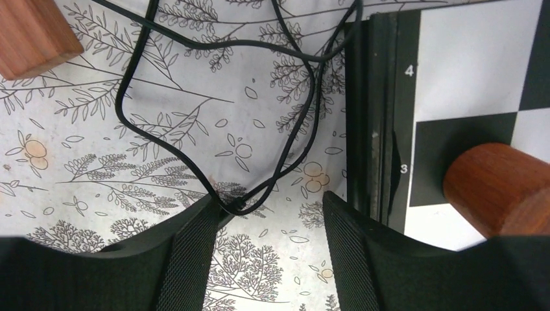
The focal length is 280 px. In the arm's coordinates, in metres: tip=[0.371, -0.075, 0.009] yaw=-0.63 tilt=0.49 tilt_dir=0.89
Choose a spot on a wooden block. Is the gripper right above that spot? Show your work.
Wooden block: pixel (41, 45)
Spot straight below the gripper: (272, 193)
Offset right in the image: about -0.090 m
Offset up in the image: about 0.074 m
Image right, in the arm's axes = (cos(yaw), sin(yaw)) = (cos(-0.63), sin(-0.63)) = (0.808, -0.589)
Image up, in the arm's axes = (-sin(yaw), cos(yaw)) = (0.589, 0.808)
Move = offset right * image right + offset up * image up = -0.090 * (0.808, -0.589) + 0.074 * (0.589, 0.808) = (-0.029, 0.113) m
Target = tip + move = (0.371, -0.075) + (-0.029, 0.113) = (0.342, 0.038) m
Distance to move = sqrt((-0.029)^2 + 0.113^2) = 0.117 m
Lined up (within 0.02 m)? 0.117 >= 0.02, so no
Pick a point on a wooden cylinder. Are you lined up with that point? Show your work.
Wooden cylinder: pixel (497, 178)
Spot straight below the gripper: (272, 193)
Offset right in the image: about 0.069 m
Offset up in the image: about 0.036 m
Image right, in the arm's axes = (cos(yaw), sin(yaw)) = (cos(-0.63), sin(-0.63)) = (0.808, -0.589)
Image up, in the arm's axes = (-sin(yaw), cos(yaw)) = (0.589, 0.808)
Move = offset right * image right + offset up * image up = 0.069 * (0.808, -0.589) + 0.036 * (0.589, 0.808) = (0.077, -0.012) m
Target = tip + move = (0.371, -0.075) + (0.077, -0.012) = (0.448, -0.087) m
Distance to move = sqrt(0.077^2 + (-0.012)^2) = 0.078 m
Lined up (within 0.02 m)? 0.078 >= 0.02, so no
